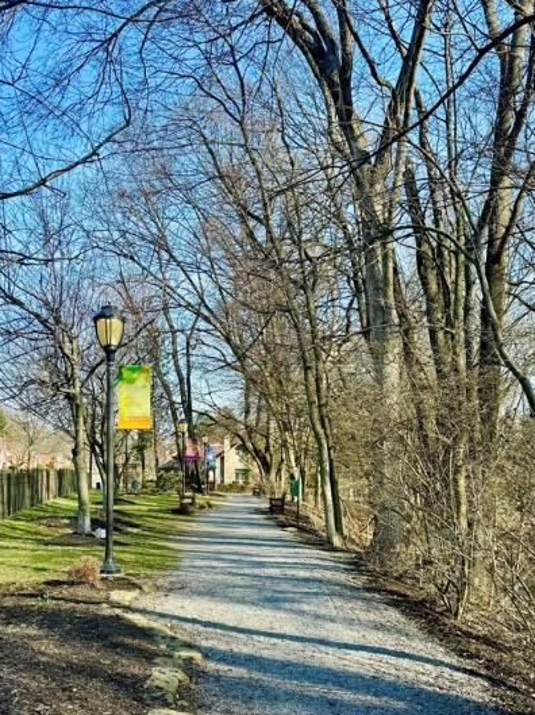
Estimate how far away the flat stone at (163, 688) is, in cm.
501.2
